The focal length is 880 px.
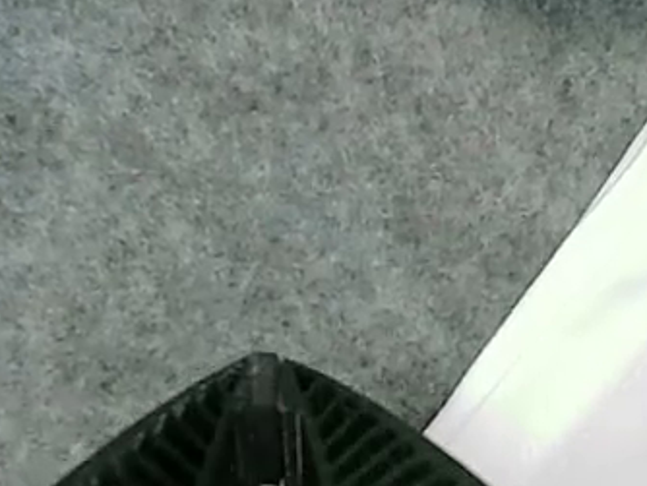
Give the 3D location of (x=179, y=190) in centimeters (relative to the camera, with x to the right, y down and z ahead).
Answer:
(-2.7, -1.0, 16.4)

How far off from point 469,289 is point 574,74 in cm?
4.7

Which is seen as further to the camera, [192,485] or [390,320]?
[390,320]

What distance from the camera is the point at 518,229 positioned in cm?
16.9

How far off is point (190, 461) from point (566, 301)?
8.8 centimetres

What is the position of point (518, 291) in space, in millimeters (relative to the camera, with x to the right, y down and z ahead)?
(37, 9, 169)

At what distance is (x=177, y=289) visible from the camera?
0.535 feet

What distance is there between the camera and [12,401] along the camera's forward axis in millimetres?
159

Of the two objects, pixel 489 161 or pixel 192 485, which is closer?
pixel 192 485

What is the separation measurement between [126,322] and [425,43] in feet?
0.254

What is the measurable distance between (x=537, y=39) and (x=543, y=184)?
1.12 inches

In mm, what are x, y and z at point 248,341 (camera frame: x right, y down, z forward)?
(-14, 18, 164)

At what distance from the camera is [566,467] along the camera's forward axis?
16.7cm

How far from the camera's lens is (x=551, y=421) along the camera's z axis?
16.7 centimetres

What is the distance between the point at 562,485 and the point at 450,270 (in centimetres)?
4.5

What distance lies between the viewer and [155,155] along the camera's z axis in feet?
0.540

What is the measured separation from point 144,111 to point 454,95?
5.9 cm

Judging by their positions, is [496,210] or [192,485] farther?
[496,210]

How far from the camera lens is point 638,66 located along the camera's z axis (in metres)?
0.174

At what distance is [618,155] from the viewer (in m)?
0.172

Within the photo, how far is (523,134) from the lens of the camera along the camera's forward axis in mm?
171
